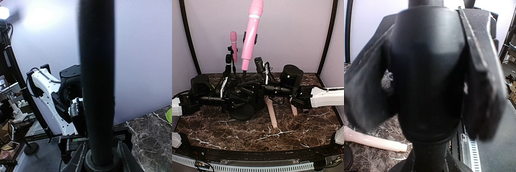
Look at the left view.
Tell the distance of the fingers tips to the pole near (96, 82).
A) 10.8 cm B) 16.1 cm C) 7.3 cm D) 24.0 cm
C

